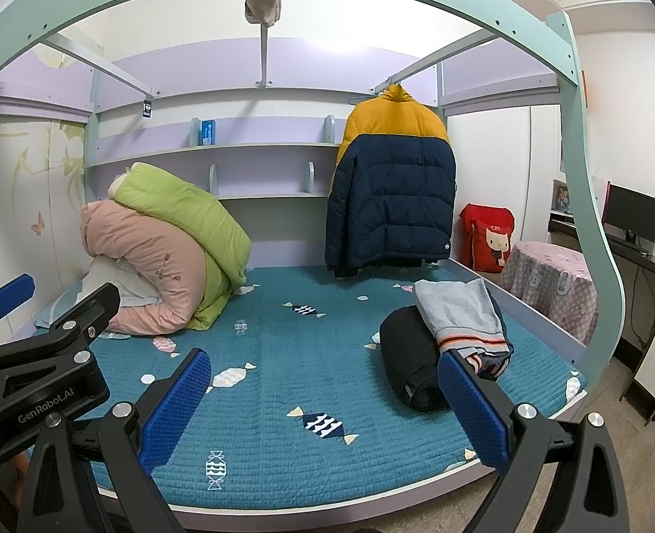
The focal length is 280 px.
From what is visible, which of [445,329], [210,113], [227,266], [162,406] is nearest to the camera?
[162,406]

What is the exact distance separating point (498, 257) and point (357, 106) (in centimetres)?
115.7

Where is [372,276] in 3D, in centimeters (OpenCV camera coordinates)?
(21.9, 4.8, 136.1)

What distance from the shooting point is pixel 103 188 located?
3.534 feet

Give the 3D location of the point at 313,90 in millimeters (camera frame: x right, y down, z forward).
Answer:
(-65, -869, 1206)

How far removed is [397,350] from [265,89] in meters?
1.269

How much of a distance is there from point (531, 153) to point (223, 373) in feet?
7.544

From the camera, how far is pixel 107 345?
692 mm

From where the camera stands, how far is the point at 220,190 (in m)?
1.231

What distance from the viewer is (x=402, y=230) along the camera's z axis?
1.163 meters

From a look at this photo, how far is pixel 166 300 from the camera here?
0.780m

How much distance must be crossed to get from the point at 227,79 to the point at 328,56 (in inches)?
19.72

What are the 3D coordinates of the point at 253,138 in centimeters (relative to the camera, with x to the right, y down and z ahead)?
(-34.4, -60.3, 120.6)

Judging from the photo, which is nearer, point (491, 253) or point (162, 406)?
point (162, 406)

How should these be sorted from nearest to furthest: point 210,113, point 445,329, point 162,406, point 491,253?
1. point 162,406
2. point 445,329
3. point 210,113
4. point 491,253

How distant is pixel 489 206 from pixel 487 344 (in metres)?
1.418

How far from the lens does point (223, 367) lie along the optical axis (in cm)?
69.8

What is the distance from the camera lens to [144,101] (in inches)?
36.96

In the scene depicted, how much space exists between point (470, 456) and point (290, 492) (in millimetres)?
372

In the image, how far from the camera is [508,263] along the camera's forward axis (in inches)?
42.09

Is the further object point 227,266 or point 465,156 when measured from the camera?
point 465,156

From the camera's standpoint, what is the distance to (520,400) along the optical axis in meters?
0.545

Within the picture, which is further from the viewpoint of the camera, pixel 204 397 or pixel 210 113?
pixel 210 113
